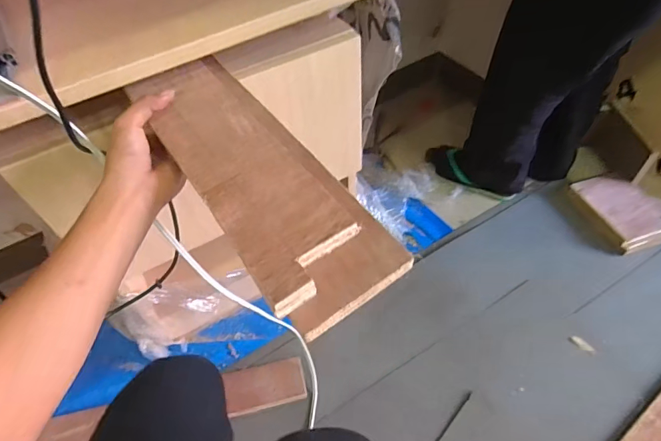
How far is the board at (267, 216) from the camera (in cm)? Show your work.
Edges: (142, 81), (362, 306)
Actual span ≈ 32.6 cm
Span in the image = √((362 − 142)² + (306 − 81)²) = 315 px
Focal length ≈ 420 px
Depth = focal length × actual span ÷ span in the image = 420 × 32.6 ÷ 315 = 43.5 cm
